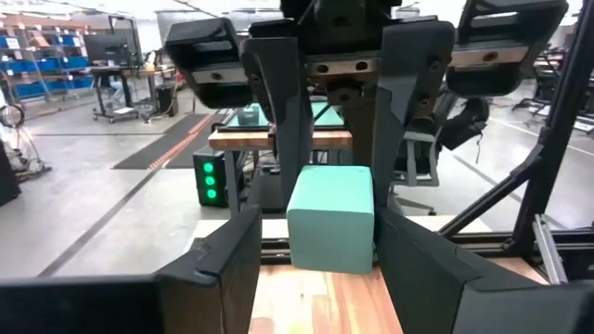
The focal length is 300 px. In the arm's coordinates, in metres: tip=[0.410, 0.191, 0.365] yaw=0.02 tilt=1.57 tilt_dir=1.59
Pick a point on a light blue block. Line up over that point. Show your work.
Light blue block: pixel (330, 203)
Where the gripper would land: (326, 222)
Gap right in the picture ≈ 0.001 m
Gap up in the picture ≈ 0.001 m
Picture right, in the arm's axes = (cos(yaw), sin(yaw)) = (cos(0.02), sin(0.02)) = (1.000, 0.020)
Picture up, in the arm's axes = (-sin(yaw), cos(yaw)) = (-0.020, 1.000)
Move = gap right · picture right + gap up · picture up = 0.001 · (1.000, 0.020) + 0.001 · (-0.020, 1.000) = (0.001, 0.001) m
New position = tip + move = (0.410, 0.191) + (0.001, 0.001) = (0.411, 0.192) m
Length of the move = √(0.001² + 0.001²) = 0.001 m
Lined up before the move (within 0.02 m)? 0.001 < 0.02, so yes
